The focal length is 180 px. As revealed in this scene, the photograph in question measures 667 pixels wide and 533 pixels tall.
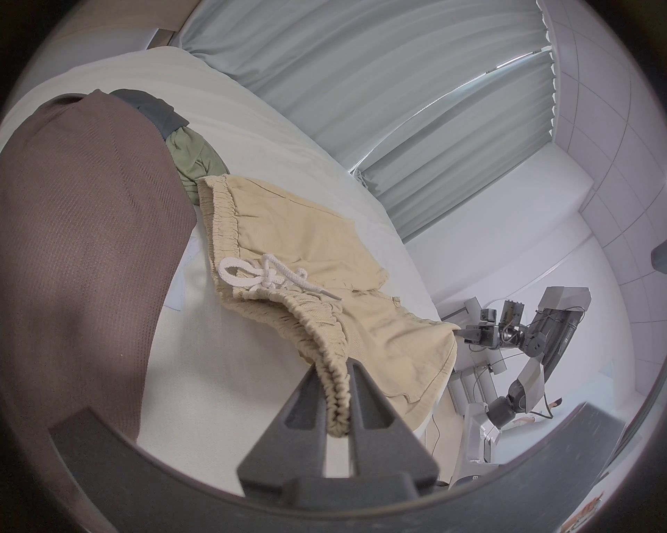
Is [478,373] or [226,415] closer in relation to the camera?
[226,415]

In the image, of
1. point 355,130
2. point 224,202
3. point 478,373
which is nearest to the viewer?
point 224,202

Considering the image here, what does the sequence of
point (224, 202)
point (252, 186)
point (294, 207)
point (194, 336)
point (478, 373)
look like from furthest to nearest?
point (478, 373)
point (294, 207)
point (252, 186)
point (224, 202)
point (194, 336)

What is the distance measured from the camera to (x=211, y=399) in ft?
0.371

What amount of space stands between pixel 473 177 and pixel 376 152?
3.979ft

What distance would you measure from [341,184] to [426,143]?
950 millimetres

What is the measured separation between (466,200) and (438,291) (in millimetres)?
1169

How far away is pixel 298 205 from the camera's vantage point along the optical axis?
367 millimetres

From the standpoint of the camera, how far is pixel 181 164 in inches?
6.43

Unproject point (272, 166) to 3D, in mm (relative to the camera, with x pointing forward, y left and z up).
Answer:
(395, 149, 245)

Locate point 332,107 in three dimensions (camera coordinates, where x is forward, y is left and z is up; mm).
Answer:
(878, 3, 978)

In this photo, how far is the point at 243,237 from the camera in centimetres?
19.3

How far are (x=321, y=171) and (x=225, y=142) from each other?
46.1cm

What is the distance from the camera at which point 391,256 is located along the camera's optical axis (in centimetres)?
80.9

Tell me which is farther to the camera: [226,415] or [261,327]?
[261,327]

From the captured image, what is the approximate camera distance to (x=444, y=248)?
6.392 ft

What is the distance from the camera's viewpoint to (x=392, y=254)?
838mm

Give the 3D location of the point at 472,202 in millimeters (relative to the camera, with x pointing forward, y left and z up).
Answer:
(1768, -1683, 773)

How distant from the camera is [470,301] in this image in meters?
1.940

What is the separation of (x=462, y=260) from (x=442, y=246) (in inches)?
11.59

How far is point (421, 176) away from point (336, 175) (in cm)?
106.1

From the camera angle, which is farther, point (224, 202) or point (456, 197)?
point (456, 197)

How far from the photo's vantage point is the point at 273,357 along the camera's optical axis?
0.182 meters
